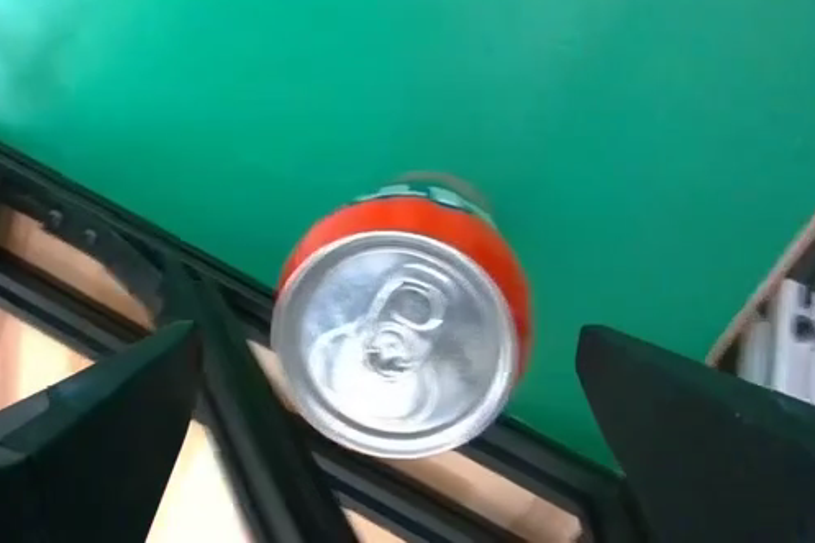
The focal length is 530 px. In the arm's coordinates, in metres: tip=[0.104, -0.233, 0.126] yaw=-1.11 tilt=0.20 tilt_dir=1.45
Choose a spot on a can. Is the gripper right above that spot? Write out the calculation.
Can: at (400, 314)
Going straight down, the gripper lands at: (394, 329)
Offset right in the image ≈ 0.000 m
Offset up in the image ≈ 0.003 m
Image right, in the arm's axes = (cos(yaw), sin(yaw)) = (cos(-1.11), sin(-1.11)) = (0.445, -0.896)
Image up, in the arm's axes = (-sin(yaw), cos(yaw)) = (0.896, 0.445)
Move = offset right · image right + offset up · image up = 0.000 · (0.445, -0.896) + 0.003 · (0.896, 0.445) = (0.003, 0.001) m
New position = tip + move = (0.104, -0.233) + (0.003, 0.001) = (0.107, -0.232) m
Length of the move = √(0.003² + 0.001²) = 0.003 m
Lined up (within 0.02 m)? 0.003 < 0.02, so yes
